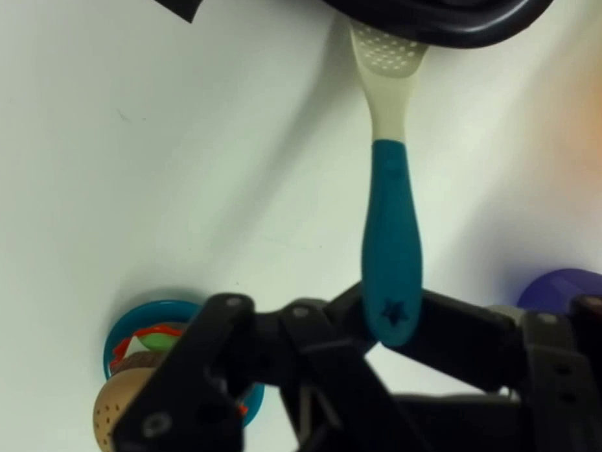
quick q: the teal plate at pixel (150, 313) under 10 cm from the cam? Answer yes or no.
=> No.
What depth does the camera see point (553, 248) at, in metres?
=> It's 0.250 m away.
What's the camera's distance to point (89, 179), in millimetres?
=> About 262 mm from the camera.
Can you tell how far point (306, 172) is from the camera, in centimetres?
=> I'd estimate 24.9 cm.
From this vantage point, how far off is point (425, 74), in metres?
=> Maybe 0.229 m.
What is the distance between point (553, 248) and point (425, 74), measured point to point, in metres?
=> Just about 0.112 m.
